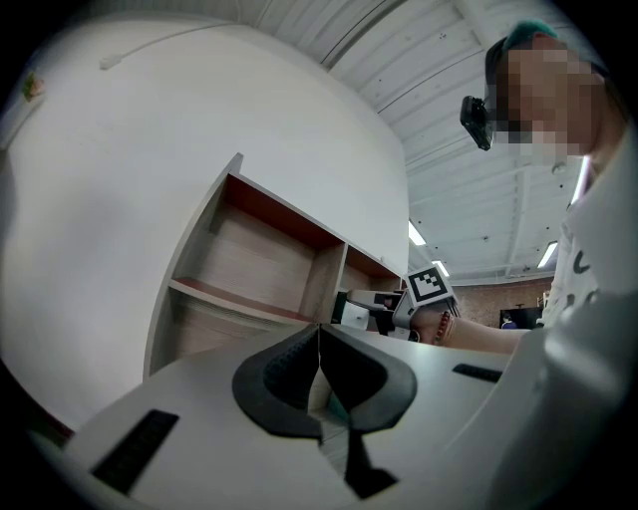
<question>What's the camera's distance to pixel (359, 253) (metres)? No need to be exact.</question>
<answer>About 0.42 metres.</answer>
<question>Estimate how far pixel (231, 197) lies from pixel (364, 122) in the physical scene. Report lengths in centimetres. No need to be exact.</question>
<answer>About 117 centimetres.</answer>
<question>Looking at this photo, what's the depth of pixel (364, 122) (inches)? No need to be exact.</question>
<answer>About 35 inches.</answer>
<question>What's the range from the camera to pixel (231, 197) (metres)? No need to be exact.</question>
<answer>About 0.31 metres.</answer>
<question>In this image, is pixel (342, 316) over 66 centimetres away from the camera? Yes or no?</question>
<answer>No.</answer>
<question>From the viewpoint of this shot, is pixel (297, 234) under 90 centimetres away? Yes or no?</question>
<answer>Yes.</answer>
